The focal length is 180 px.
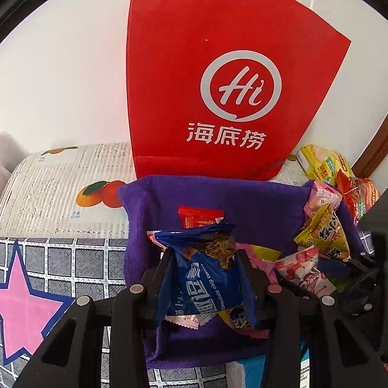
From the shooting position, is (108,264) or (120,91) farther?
(120,91)

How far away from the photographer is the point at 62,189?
0.232 m

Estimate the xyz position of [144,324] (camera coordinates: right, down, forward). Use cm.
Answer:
(-2.1, 5.2, 5.9)

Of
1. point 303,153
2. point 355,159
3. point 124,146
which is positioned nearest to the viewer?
point 124,146

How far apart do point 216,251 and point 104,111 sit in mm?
288

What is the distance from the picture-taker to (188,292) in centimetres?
9.3

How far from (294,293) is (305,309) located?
4.07 inches

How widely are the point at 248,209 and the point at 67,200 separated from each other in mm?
262

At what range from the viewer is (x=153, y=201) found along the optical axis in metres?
0.209

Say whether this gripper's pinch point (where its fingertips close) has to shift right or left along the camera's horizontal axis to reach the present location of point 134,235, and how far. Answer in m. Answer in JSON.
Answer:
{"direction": "left", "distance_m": 0.068}

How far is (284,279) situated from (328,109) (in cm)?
38.0

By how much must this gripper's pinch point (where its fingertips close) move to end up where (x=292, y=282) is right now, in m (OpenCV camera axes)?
(0.092, 0.045, 0.023)

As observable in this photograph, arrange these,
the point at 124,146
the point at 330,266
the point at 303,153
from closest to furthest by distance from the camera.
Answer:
the point at 330,266 → the point at 124,146 → the point at 303,153

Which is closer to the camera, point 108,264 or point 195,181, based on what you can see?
point 108,264

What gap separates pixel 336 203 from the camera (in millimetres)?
223

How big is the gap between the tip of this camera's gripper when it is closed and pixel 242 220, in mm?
121

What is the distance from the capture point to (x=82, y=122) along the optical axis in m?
0.265

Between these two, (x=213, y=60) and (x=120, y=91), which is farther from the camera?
(x=120, y=91)

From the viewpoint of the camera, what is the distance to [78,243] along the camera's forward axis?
7.21 inches

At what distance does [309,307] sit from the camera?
0.058 meters

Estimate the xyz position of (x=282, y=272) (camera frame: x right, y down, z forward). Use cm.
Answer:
(9.3, 8.2, 16.3)

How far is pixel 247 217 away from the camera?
23.8cm

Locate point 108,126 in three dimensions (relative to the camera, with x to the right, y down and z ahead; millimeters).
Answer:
(-153, -122, 285)

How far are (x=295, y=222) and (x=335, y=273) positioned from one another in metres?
0.110

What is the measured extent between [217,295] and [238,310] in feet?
0.156

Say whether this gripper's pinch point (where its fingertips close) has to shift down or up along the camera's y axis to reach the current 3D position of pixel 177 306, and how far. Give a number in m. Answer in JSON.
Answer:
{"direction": "down", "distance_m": 0.021}

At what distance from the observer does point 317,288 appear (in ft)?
0.507
